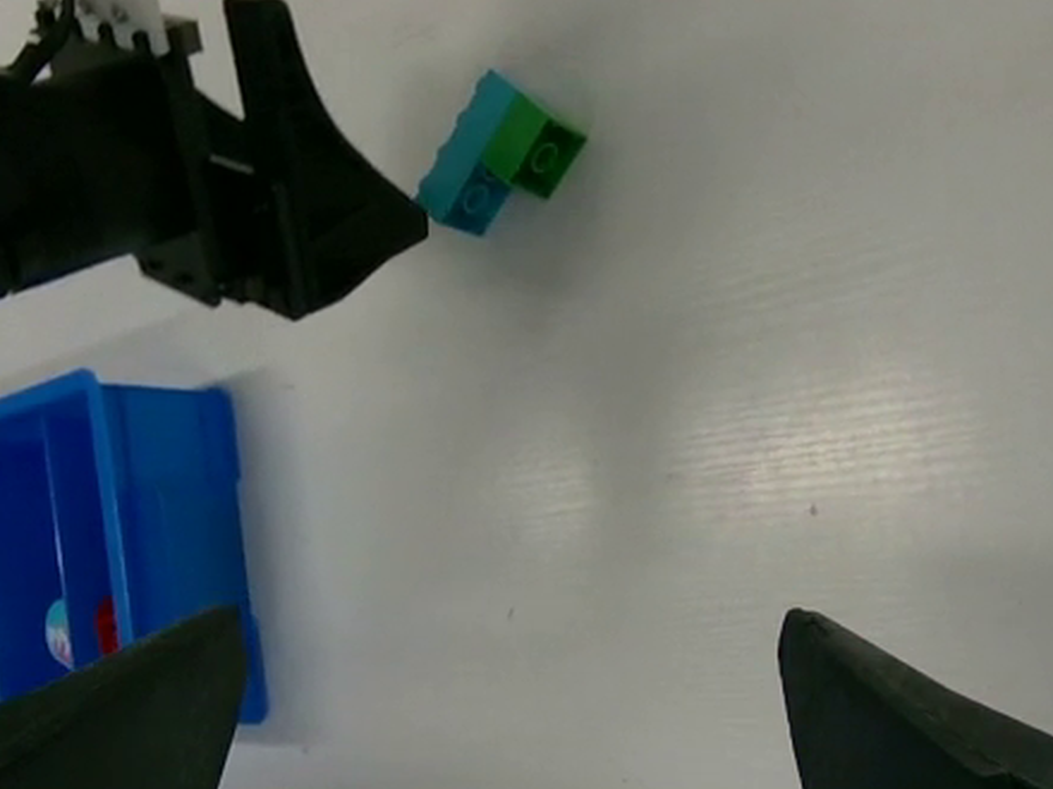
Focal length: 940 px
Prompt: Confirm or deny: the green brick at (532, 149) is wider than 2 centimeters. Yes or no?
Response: Yes.

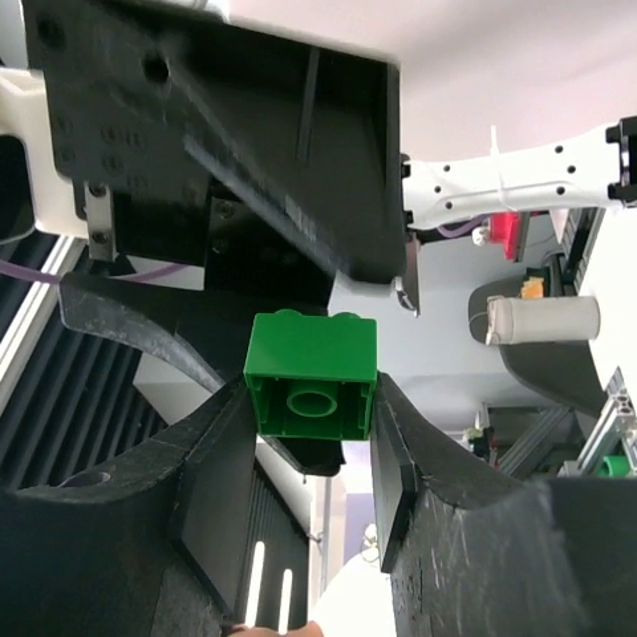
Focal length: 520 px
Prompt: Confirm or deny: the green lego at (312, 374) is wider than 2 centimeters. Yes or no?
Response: Yes.

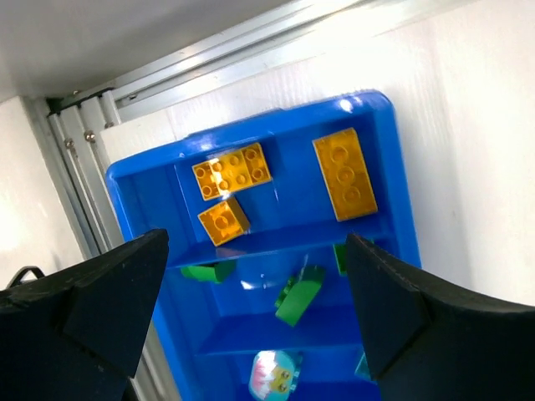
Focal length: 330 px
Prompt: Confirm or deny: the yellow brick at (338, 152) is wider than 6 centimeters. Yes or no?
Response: No.

